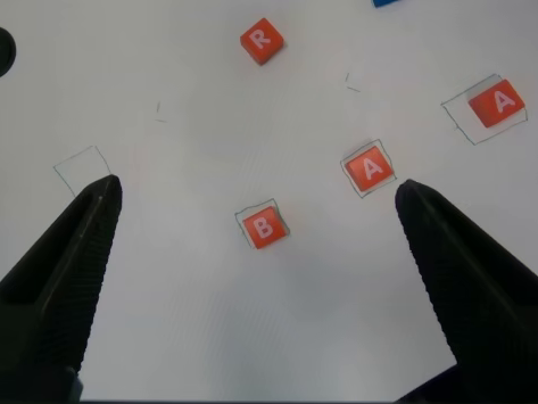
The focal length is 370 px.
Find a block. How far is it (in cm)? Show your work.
Position in the image: (261, 40)
Edge pixels: (248, 53), (276, 29)
Size in pixels = sqrt((276 - 248)^2 + (53 - 29)^2) = 37 px
Real size: about 3.3 cm
Depth = focal length * real size / size in pixels = 370 * 3.3 / 37 = 33.0 cm
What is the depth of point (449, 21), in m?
0.340
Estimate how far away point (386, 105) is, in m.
0.341
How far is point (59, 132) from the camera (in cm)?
37.3
